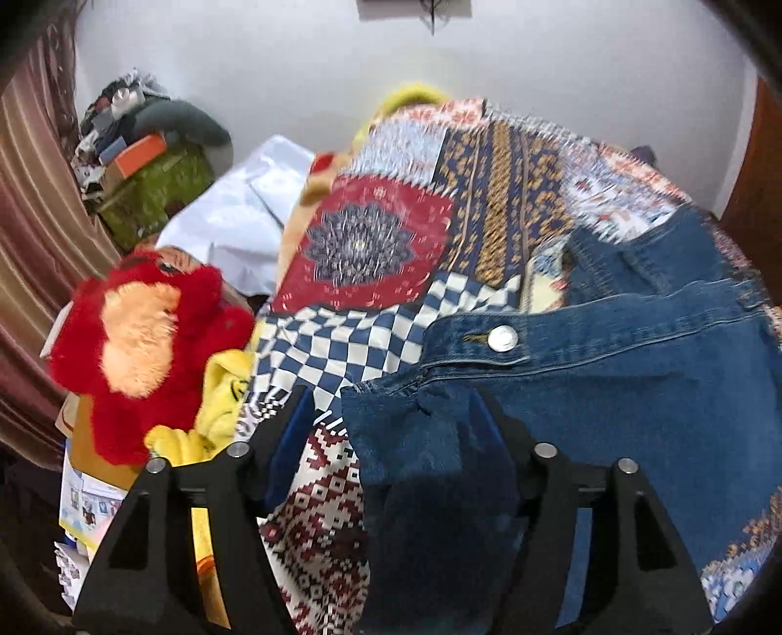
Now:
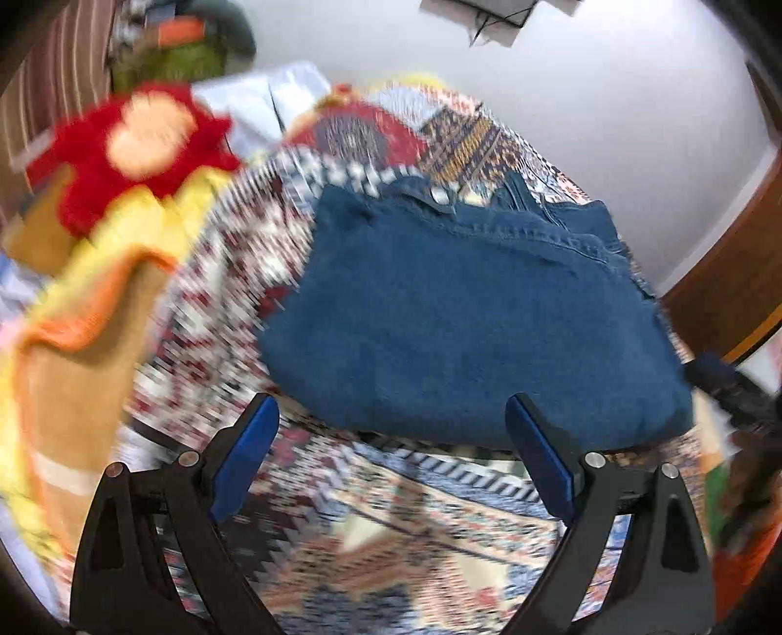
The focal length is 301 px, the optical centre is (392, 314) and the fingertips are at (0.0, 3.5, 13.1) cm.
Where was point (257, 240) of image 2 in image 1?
[303, 496]
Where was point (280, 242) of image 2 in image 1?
[325, 485]
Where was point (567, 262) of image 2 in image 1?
[681, 364]
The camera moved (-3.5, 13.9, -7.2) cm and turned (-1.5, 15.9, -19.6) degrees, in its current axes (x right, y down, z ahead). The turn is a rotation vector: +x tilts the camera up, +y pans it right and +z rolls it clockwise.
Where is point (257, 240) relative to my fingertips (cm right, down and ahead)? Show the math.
In image 1: (303, 496)
Lens distortion: too large to triangulate
Estimated depth ~ 21.4 cm
Right of the camera ~ -10.6 cm
Down from the camera ~ -5.8 cm
From the fingertips = (right, down, depth) - fingertips = (-10.6, -5.8, 21.4) - (0.0, 3.5, 13.1) = (-10.6, -9.3, 8.3) cm
Would the fingertips close on that exact spot? no
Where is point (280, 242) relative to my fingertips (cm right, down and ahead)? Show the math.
In image 1: (325, 485)
Lens distortion: too large to triangulate
Estimated depth ~ 22.7 cm
Right of the camera ~ -9.1 cm
Down from the camera ~ -5.8 cm
From the fingertips = (right, down, depth) - fingertips = (-9.1, -5.8, 22.7) - (0.0, 3.5, 13.1) = (-9.1, -9.3, 9.6) cm
Would the fingertips close on that exact spot? no
